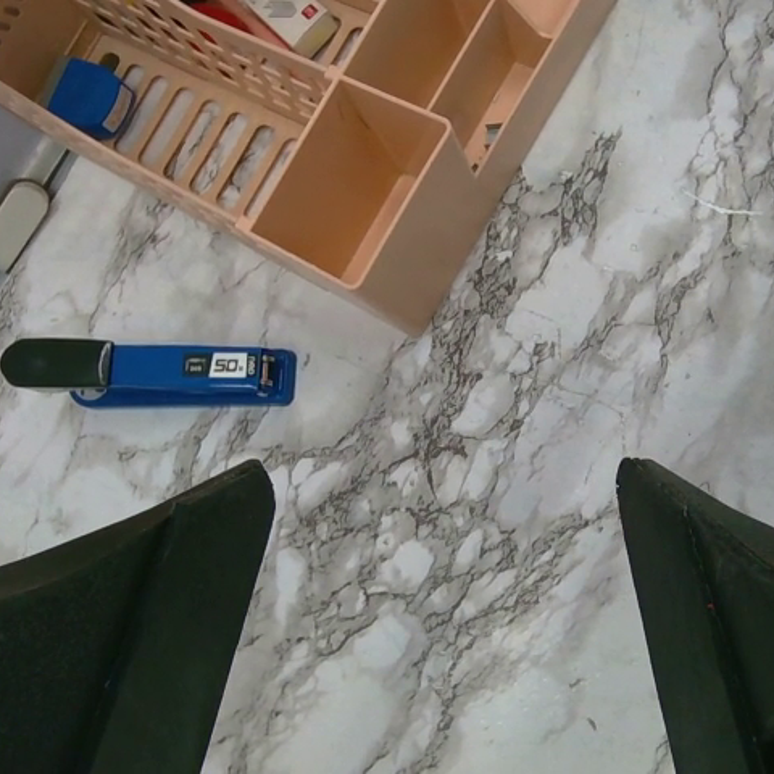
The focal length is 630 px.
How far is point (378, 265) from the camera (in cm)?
26.9
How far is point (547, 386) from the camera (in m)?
0.33
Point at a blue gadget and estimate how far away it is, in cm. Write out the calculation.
Pixel: (165, 371)
Opposite edges: (2, 374), (295, 374)
Apparent size = 295 - 2 = 293 px
True size: about 15.3 cm
Depth = focal length * true size / apparent size = 630 * 15.3 / 293 = 32.9 cm
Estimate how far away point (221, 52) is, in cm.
33.9
